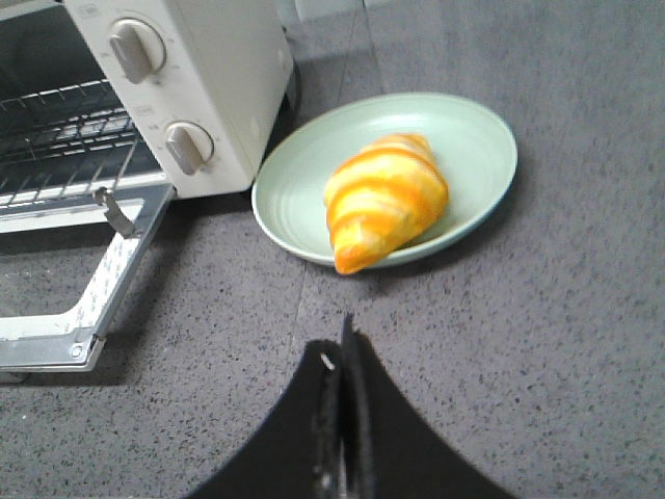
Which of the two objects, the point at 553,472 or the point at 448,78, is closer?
the point at 553,472

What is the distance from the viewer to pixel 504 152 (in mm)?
362

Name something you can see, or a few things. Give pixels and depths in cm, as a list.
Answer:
- plate (292, 199): 41.2 cm

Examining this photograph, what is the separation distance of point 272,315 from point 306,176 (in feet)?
0.447

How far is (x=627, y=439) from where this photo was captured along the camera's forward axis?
0.764 feet

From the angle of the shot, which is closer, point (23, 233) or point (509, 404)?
point (509, 404)

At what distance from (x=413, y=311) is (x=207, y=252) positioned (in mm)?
176

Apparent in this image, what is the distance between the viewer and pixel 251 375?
0.309m

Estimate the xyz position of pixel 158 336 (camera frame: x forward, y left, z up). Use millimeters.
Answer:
(352, 117, -68)

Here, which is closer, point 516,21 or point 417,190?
point 417,190

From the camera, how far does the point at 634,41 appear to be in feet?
1.503

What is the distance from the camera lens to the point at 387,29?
61.0cm

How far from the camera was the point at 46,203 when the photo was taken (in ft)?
1.447

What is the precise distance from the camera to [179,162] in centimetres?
36.5

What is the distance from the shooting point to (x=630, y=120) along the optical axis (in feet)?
1.259

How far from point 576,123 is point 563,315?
7.22 inches

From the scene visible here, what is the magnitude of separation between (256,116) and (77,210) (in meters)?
0.165

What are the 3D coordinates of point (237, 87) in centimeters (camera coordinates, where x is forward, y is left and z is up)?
(38.6, 6.9, 11.2)
